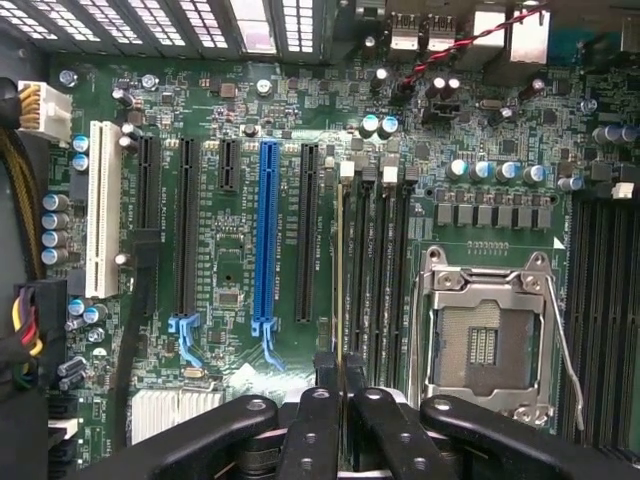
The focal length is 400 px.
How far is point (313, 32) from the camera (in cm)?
17.1
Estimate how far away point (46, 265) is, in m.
0.20
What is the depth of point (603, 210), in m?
0.20
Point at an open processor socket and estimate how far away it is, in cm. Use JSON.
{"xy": [484, 346], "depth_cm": 20.8}
